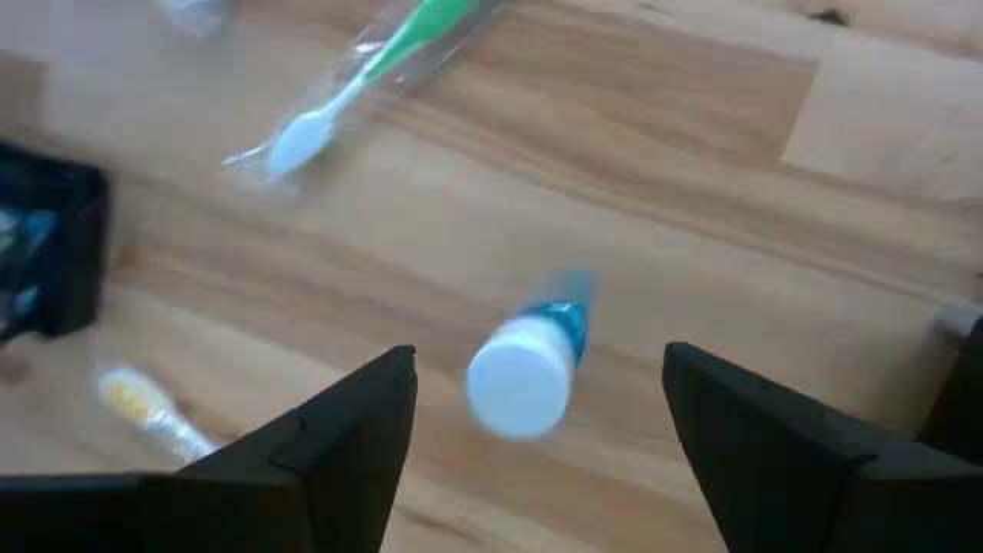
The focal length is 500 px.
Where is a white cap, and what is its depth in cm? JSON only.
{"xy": [519, 369], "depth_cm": 11.1}
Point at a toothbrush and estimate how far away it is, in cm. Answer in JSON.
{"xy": [134, 397], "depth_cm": 23.2}
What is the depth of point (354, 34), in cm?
19.3
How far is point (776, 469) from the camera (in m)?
0.070
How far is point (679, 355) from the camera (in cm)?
9.9
